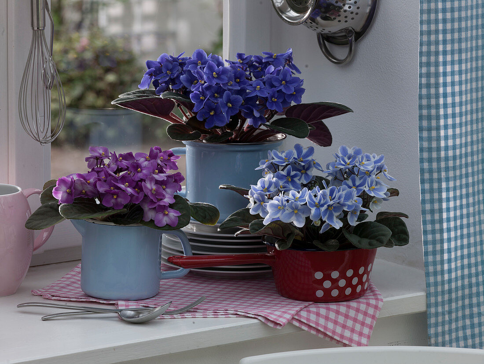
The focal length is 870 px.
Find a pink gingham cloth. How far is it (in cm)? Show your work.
Location: (245, 302)
Endpoints: (32, 291), (375, 320)
Size in pixels = sqrt((375 - 32)**2 + (320 - 291)**2) = 344 px
Actual size ~ 45.2 cm
Depth = focal length * actual size / size in pixels = 870 * 45.2 / 344 = 114.3 cm
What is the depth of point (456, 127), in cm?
117.2
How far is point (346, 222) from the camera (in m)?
1.131
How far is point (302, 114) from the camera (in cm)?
123.4
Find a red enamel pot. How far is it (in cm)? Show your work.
Location: (303, 270)
Endpoints: (168, 258), (368, 277)
Size in pixels = sqrt((368 - 168)**2 + (277 - 258)**2) = 201 px
Actual size ~ 26.3 cm
Depth = focal length * actual size / size in pixels = 870 * 26.3 / 201 = 113.8 cm
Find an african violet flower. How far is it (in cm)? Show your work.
Location: (230, 98)
Endpoints: (114, 100), (350, 110)
Size in pixels = sqrt((350 - 114)**2 + (110 - 100)**2) = 236 px
Actual size ~ 32.5 cm
Depth = focal length * actual size / size in pixels = 870 * 32.5 / 236 = 119.8 cm
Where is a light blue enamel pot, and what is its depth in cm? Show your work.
Location: (124, 260)
Endpoints: (82, 256), (188, 269)
Size in pixels = sqrt((188 - 82)**2 + (269 - 256)**2) = 107 px
Actual size ~ 14.1 cm
Depth = focal length * actual size / size in pixels = 870 * 14.1 / 107 = 114.6 cm
